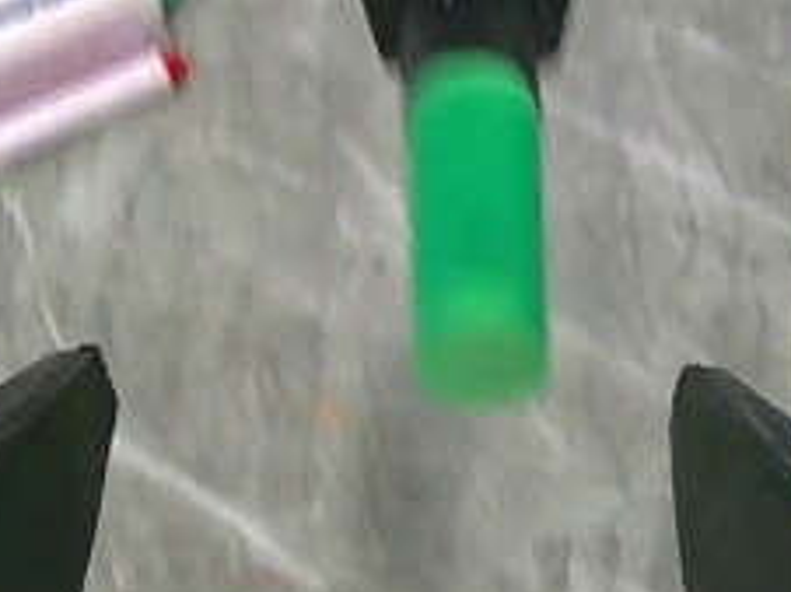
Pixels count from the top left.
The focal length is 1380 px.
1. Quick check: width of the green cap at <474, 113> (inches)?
0.6
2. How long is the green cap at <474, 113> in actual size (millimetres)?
40
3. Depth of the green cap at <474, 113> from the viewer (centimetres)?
15.3
